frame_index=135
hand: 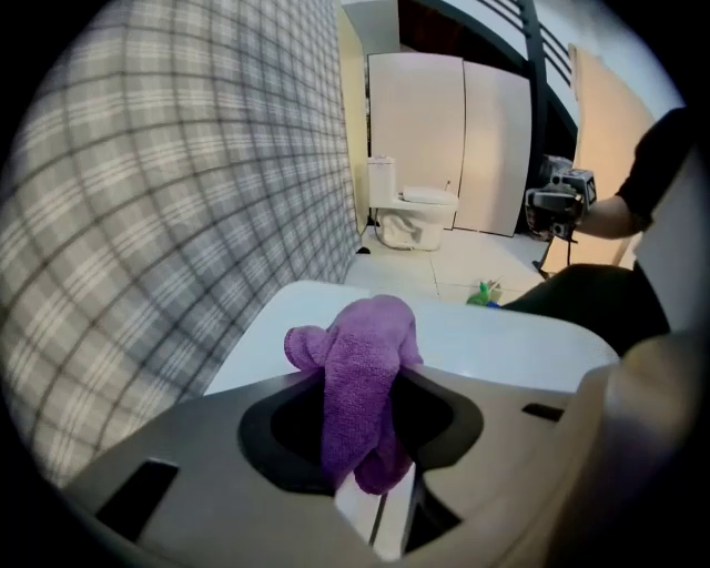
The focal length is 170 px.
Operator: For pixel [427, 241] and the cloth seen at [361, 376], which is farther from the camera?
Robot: Pixel [427, 241], I'd say.
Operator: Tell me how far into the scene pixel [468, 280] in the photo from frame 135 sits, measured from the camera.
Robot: Estimated at 97.8 centimetres.
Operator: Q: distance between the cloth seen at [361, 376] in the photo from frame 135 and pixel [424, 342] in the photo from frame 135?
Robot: Around 13.0 centimetres, point to point.
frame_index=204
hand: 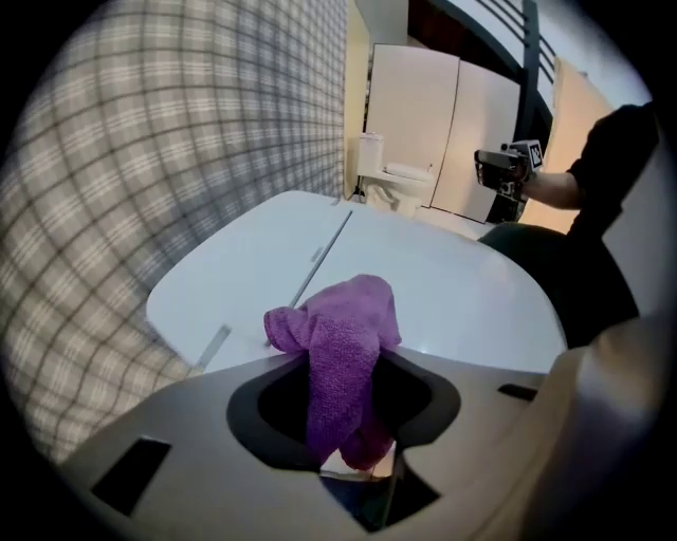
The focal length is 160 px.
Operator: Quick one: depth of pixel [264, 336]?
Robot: 13.2 centimetres or so.
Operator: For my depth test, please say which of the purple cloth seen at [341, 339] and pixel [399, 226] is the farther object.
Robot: Pixel [399, 226] is the more distant one.
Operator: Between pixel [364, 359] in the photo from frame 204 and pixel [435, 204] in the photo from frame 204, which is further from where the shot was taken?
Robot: That's pixel [435, 204] in the photo from frame 204.
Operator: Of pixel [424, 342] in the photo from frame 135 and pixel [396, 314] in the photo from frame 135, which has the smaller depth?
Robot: The nearer one is pixel [396, 314] in the photo from frame 135.
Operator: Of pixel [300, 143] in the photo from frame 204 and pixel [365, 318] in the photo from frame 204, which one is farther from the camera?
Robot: Pixel [300, 143] in the photo from frame 204 sits farther back.
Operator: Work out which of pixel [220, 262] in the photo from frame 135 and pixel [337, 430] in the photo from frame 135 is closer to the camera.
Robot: That's pixel [337, 430] in the photo from frame 135.
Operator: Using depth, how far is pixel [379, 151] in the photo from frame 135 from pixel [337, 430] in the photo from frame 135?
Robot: roughly 181.6 centimetres
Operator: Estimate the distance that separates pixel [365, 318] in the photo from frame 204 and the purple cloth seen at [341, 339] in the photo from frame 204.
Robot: That's roughly 2.2 centimetres.
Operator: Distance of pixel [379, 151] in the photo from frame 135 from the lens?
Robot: 132.4 centimetres from the camera.
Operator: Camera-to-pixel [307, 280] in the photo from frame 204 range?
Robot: 18.4 centimetres.
